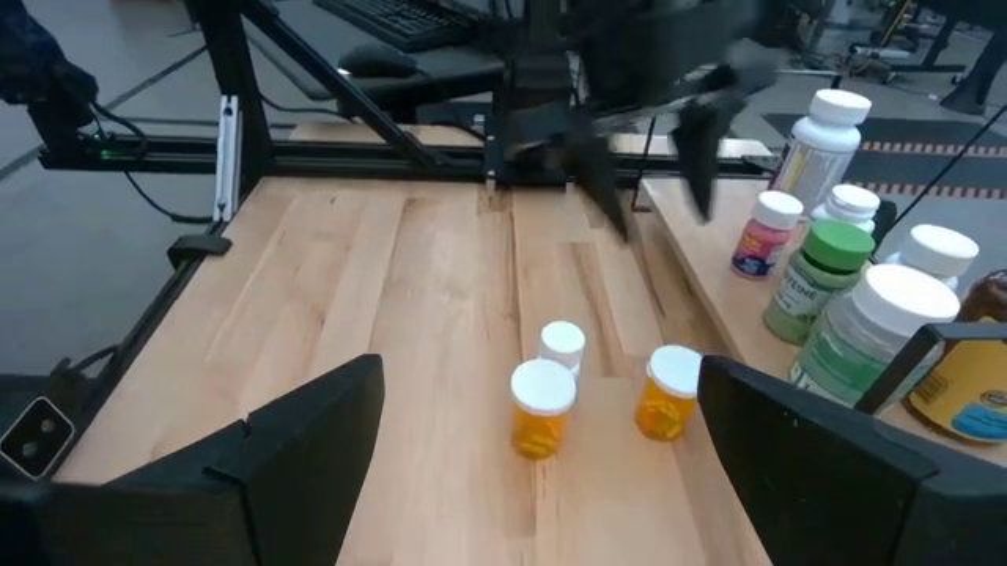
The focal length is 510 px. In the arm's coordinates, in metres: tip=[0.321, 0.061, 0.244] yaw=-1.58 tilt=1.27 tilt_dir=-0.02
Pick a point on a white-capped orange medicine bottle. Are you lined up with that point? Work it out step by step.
White-capped orange medicine bottle: at (543, 384)
Spot straight below the gripper: below the image
Offset right in the image ≈ 0.027 m
Offset up in the image ≈ 0.162 m
Image right, in the arm's axes = (cos(yaw), sin(yaw)) = (cos(-1.58), sin(-1.58)) = (-0.009, -1.000)
Image up, in the arm's axes = (-sin(yaw), cos(yaw)) = (1.000, -0.009)
Move = offset right × image right + offset up × image up = 0.027 × (-0.009, -1.000) + 0.162 × (1.000, -0.009) = (0.162, -0.028) m
New position = tip + move = (0.321, 0.061) + (0.162, -0.028) = (0.483, 0.033) m
Length of the move = √(0.162² + (-0.028)²) = 0.164 m
Lined up (within 0.02 m)? 0.164 ≥ 0.02, so no
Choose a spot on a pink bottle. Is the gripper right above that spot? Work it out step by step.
Pink bottle: at (778, 209)
Spot straight below the gripper: below the image
Offset right in the image ≈ 0.243 m
Offset up in the image ≈ 0.324 m
Image right, in the arm's axes = (cos(yaw), sin(yaw)) = (cos(-1.58), sin(-1.58)) = (-0.009, -1.000)
Image up, in the arm's axes = (-sin(yaw), cos(yaw)) = (1.000, -0.009)
Move = offset right × image right + offset up × image up = 0.243 × (-0.009, -1.000) + 0.324 × (1.000, -0.009) = (0.322, -0.246) m
New position = tip + move = (0.321, 0.061) + (0.322, -0.246) = (0.643, -0.185) m
Length of the move = √(0.322² + (-0.246)²) = 0.405 m
Lined up (within 0.02 m)? 0.405 ≥ 0.02, so no
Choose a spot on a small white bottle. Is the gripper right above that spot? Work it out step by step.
Small white bottle: at (938, 250)
Spot straight below the gripper: below the image
Offset right in the image ≈ 0.321 m
Offset up in the image ≈ 0.239 m
Image right, in the arm's axes = (cos(yaw), sin(yaw)) = (cos(-1.58), sin(-1.58)) = (-0.009, -1.000)
Image up, in the arm's axes = (-sin(yaw), cos(yaw)) = (1.000, -0.009)
Move = offset right × image right + offset up × image up = 0.321 × (-0.009, -1.000) + 0.239 × (1.000, -0.009) = (0.236, -0.323) m
New position = tip + move = (0.321, 0.061) + (0.236, -0.323) = (0.557, -0.262) m
Length of the move = √(0.236² + (-0.323)²) = 0.400 m
Lined up (within 0.02 m)? 0.400 ≥ 0.02, so no
